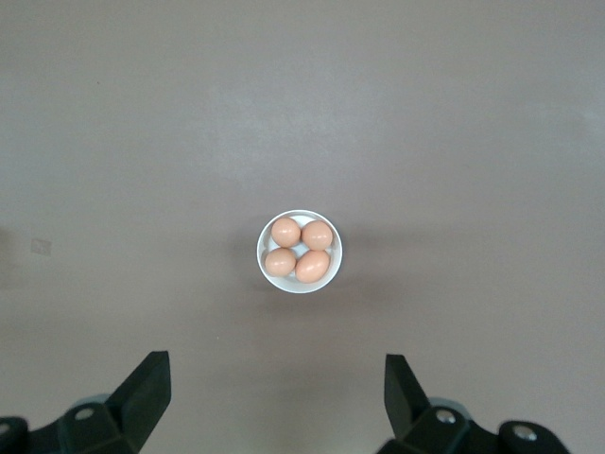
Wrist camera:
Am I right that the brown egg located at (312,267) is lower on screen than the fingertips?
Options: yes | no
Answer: no
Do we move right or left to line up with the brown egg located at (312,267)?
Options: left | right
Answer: right
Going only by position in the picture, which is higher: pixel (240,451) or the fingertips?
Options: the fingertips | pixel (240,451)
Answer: the fingertips
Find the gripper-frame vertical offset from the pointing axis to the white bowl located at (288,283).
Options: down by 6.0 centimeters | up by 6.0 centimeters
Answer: down by 6.0 centimeters
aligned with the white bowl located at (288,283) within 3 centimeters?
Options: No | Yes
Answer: No
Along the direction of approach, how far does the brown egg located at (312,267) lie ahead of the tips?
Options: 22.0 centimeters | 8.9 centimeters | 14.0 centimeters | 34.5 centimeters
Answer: 34.5 centimeters
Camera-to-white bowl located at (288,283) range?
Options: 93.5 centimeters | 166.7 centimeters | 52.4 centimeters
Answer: 52.4 centimeters
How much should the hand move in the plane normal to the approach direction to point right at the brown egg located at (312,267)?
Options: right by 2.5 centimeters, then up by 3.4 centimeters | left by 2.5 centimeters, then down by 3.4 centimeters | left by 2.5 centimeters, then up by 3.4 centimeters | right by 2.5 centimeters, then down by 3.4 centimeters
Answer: right by 2.5 centimeters, then down by 3.4 centimeters
